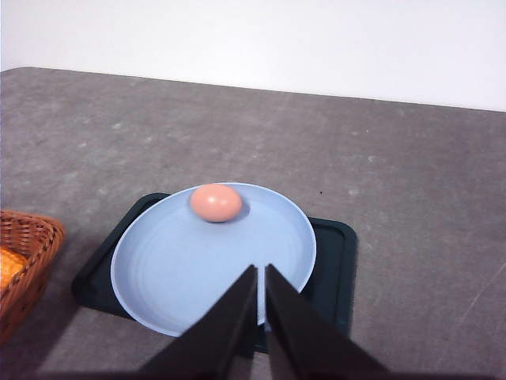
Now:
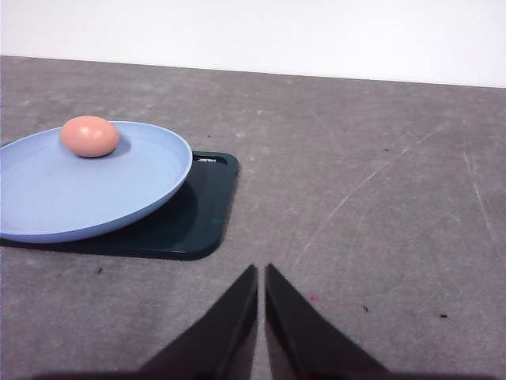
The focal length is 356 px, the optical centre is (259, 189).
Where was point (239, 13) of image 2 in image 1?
[351, 39]
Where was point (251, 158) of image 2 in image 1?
[368, 228]
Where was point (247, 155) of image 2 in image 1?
[363, 223]
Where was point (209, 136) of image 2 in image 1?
[321, 193]
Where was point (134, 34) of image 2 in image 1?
[241, 59]
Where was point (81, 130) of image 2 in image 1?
[209, 199]
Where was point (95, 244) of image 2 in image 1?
hidden
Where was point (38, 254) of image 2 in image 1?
hidden
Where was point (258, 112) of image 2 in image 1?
[370, 158]
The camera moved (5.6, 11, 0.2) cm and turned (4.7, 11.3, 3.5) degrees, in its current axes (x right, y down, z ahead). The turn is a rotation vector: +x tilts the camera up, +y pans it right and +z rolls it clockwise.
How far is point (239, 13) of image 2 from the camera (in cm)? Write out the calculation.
Match in image 1: (351, 39)
Lens distortion: small
With the camera's turn undone = (351, 39) rotated by (-4.7, -11.3, -3.5) degrees = (269, 73)
Parallax in y = 73 - 13 = 60 px
Pixels from centre = 73 - 189 = -116 px
Depth = (focal length * move down - pixels from centre * move ahead) / parallax = (356 * 11 - (-116) * 0.2) / 60 = (3916 - (-23.2)) / 60 = 3939.2 / 60 = 65.7 cm
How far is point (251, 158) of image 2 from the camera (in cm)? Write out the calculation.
Match in image 1: (368, 228)
Lens distortion: small
With the camera's turn undone = (368, 228) rotated by (-4.7, -11.3, -3.5) degrees = (298, 251)
Parallax in y = 251 - 158 = 93 px
Pixels from centre = 251 - 189 = 62 px
Depth = (focal length * move down - pixels from centre * move ahead) / parallax = (356 * 11 - 62 * 0.2) / 93 = (3916 - 12.4) / 93 = 3903.6 / 93 = 42.0 cm
